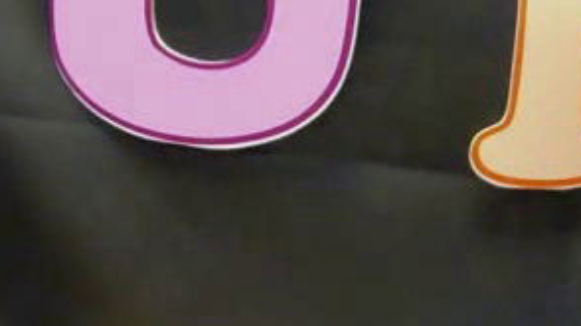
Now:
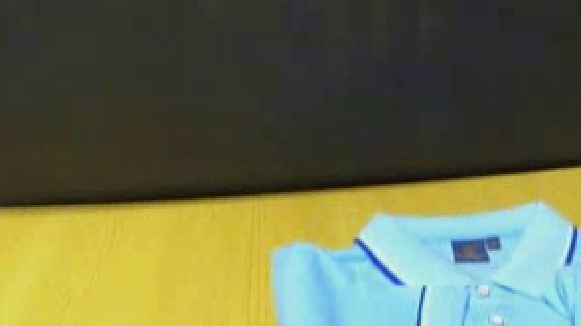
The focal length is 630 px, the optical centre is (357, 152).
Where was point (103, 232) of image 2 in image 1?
out of view
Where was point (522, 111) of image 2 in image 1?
out of view
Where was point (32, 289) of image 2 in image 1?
out of view
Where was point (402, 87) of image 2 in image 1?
out of view
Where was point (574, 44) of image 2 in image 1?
out of view
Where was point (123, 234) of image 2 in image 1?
out of view
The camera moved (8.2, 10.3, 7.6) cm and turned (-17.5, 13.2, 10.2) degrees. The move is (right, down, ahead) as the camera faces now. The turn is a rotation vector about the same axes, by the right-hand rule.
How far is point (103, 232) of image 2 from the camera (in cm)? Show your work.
Match in image 1: out of view, so can't triangulate
Estimated depth ≈ 48.9 cm
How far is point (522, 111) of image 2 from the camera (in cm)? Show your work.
Match in image 1: out of view, so can't triangulate
Estimated depth ≈ 54.8 cm
